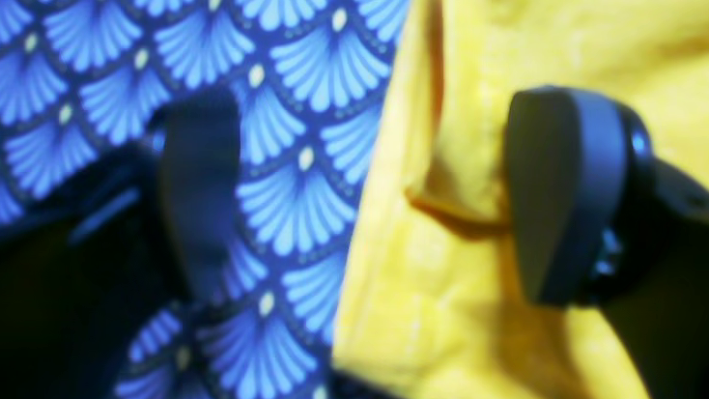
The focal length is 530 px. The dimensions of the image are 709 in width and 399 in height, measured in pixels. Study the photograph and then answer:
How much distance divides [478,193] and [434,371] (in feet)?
0.14

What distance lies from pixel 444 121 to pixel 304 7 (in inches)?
2.24

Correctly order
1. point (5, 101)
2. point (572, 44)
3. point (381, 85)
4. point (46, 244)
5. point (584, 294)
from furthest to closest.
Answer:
point (5, 101), point (381, 85), point (572, 44), point (584, 294), point (46, 244)

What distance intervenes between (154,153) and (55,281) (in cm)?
2.1

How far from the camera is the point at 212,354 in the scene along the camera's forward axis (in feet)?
0.48

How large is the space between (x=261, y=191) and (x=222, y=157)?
50mm

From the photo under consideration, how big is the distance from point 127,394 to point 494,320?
0.10 metres

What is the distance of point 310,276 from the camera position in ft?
0.47

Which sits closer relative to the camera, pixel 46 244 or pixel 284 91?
pixel 46 244

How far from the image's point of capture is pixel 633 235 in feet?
0.26

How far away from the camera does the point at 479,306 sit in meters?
0.13

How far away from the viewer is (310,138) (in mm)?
145

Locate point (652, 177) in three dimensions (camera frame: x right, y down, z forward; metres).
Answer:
(0.044, -0.003, 0.076)

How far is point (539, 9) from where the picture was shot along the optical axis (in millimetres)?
117

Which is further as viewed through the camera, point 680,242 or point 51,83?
point 51,83

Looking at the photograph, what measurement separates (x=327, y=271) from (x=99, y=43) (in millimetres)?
98

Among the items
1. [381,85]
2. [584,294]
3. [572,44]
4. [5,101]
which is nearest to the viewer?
[584,294]

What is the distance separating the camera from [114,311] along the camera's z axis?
77mm

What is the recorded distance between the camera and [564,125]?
8.0cm

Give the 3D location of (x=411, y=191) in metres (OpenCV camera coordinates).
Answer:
(0.014, -0.002, 0.132)

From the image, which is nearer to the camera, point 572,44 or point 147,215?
point 147,215

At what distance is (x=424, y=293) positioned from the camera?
130 millimetres

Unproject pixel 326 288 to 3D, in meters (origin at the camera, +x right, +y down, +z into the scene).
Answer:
(-0.007, 0.023, 0.141)
